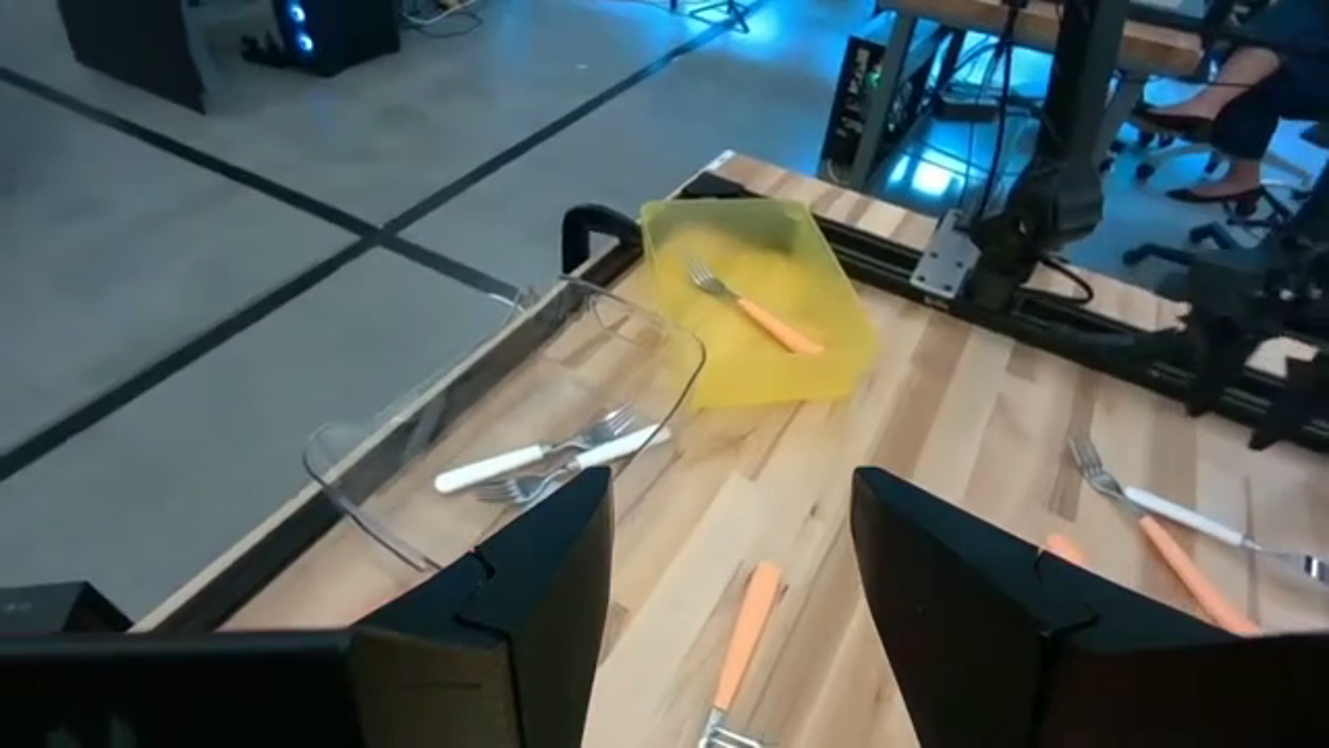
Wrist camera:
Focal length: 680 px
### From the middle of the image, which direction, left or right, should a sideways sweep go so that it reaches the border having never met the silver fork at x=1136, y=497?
Left.

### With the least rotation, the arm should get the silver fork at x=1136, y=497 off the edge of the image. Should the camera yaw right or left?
Left.

